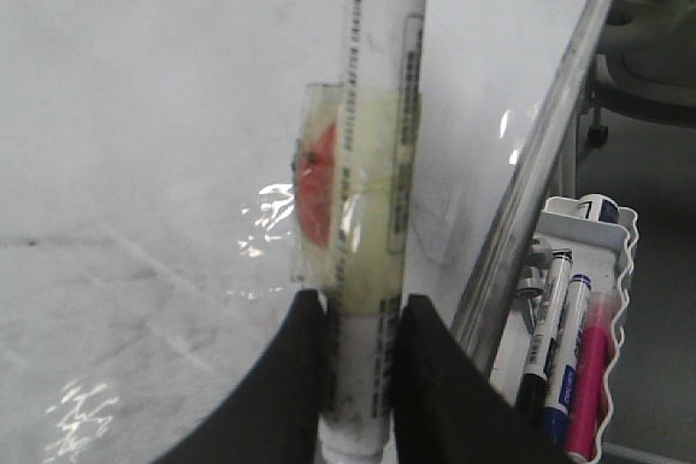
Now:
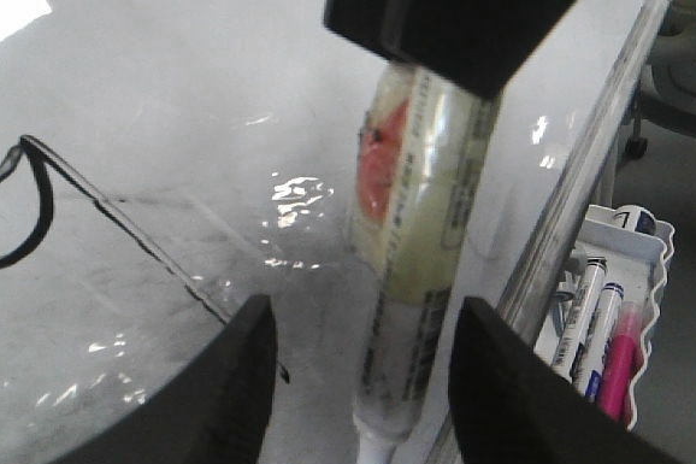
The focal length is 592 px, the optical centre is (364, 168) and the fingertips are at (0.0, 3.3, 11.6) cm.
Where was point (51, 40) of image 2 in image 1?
out of view
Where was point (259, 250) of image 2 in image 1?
[192, 282]
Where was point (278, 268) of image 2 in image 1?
[215, 300]
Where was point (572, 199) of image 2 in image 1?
[527, 196]
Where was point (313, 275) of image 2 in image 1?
[255, 303]
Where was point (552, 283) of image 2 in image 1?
[511, 283]
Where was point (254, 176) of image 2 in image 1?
[183, 202]
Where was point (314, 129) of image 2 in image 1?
[249, 146]
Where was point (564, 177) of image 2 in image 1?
[517, 174]
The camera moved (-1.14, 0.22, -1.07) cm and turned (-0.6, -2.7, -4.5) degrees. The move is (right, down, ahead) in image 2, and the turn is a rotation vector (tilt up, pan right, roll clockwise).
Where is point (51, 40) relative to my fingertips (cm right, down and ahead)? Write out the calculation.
Match in image 1: out of view, so can't triangulate
Estimated depth ≈ 18.0 cm
Right of the camera = (x − centre x) × depth ÷ focal length = (51 − 364) × 18.0 ÷ 592 = -9.5 cm
Down from the camera = (y − centre y) × depth ÷ focal length = (40 − 168) × 18.0 ÷ 592 = -3.9 cm
From the fingertips = (right, down, depth) − fingertips = (-9.5, -3.9, 18.0) − (0.0, 3.3, 11.6) = (-9.5, -7.2, 6.4) cm
Between the fingers? no
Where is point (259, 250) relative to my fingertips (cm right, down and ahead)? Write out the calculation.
Match in image 1: (192, 282)
Lens distortion: small
Corrected for the turn = (192, 282) rotated by (0.6, 2.7, 4.5) degrees = (214, 262)
Parallax in x = 214 − 259 = -45 px
Pixels from centre = 214 − 364 = -150 px
Depth = (focal length × move right − pixels from centre × move ahead) ÷ parallax = (592 × (-1.14) − (-150) × (-1.07)) ÷ (-45) = (-674.88 − 160.5) ÷ (-45) = -835.38 ÷ (-45) = 18.6 cm
Right of the camera = (x − centre x) × depth ÷ focal length = (259 − 364) × 18.6 ÷ 592 = -3.3 cm
Down from the camera = (y − centre y) × depth ÷ focal length = (250 − 168) × 18.6 ÷ 592 = 2.6 cm
From the fingertips = (right, down, depth) − fingertips = (-3.3, 2.6, 18.6) − (0.0, 3.3, 11.6) = (-3.3, -0.7, 7.0) cm
Between the fingers? no
